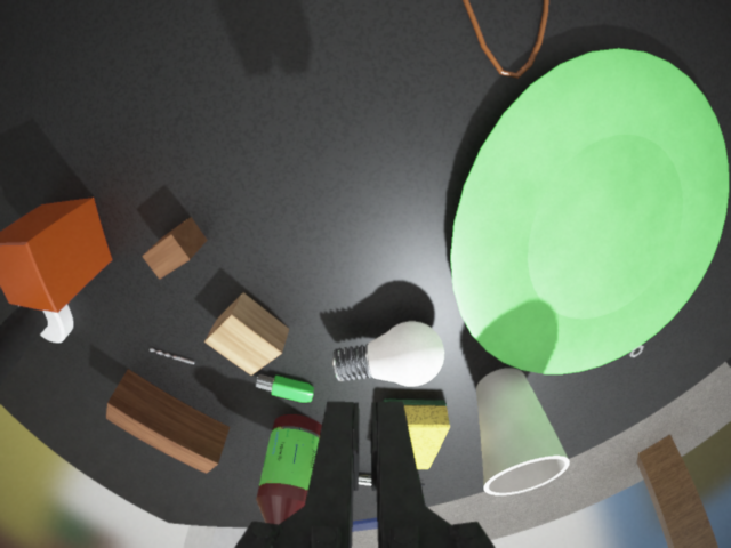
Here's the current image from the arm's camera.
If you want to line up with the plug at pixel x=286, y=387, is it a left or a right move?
left
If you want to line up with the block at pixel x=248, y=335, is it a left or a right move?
left
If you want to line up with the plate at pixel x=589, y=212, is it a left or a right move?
right
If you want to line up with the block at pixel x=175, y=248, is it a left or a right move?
left
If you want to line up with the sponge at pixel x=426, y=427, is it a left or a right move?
right
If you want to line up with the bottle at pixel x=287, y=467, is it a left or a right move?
left
